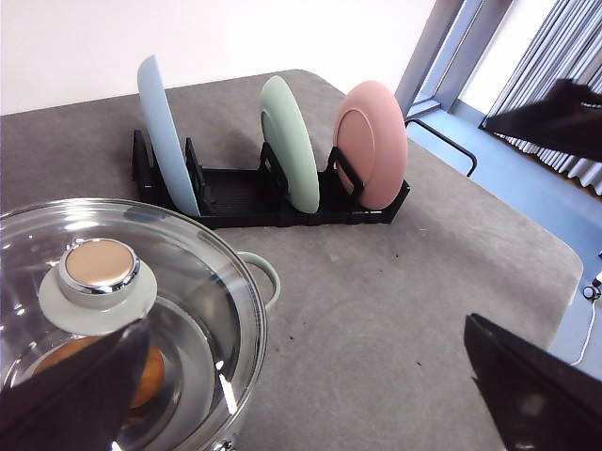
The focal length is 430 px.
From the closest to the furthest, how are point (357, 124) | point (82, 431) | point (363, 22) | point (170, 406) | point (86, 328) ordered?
point (82, 431), point (86, 328), point (170, 406), point (357, 124), point (363, 22)

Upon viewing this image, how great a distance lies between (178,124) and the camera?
2.546 feet

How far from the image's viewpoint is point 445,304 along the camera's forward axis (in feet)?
2.097

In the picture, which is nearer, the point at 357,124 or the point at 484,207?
the point at 357,124

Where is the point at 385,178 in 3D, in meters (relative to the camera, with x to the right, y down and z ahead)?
(0.106, -0.069, 0.627)

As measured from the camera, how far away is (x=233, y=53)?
944mm

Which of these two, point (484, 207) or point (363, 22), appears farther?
point (363, 22)

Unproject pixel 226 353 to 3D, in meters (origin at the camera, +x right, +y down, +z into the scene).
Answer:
(-0.077, 0.114, 0.379)

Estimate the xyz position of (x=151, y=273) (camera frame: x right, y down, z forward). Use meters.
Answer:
(-0.115, 0.035, 0.306)

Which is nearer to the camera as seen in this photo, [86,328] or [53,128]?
[86,328]

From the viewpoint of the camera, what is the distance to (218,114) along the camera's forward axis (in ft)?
2.771

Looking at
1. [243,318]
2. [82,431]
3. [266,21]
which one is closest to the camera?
[82,431]

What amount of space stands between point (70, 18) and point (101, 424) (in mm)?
721

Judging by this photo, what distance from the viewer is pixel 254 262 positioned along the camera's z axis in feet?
1.368

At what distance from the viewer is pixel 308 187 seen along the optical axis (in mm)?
572

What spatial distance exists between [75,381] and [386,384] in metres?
0.473

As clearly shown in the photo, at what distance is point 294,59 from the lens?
3.692 feet

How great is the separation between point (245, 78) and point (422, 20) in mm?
897

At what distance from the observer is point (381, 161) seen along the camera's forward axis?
615 millimetres

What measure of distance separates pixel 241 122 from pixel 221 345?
1.802 ft

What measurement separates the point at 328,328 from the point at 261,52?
0.732 metres

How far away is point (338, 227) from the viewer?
0.696 m

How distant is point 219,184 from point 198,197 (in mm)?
84
